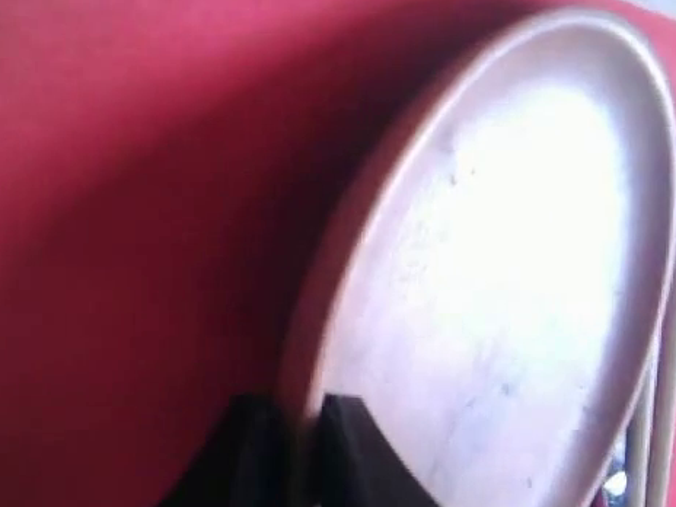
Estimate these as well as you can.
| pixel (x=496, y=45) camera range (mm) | 139 |
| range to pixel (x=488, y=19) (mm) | 152 |
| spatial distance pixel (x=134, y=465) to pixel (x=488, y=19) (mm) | 113 |
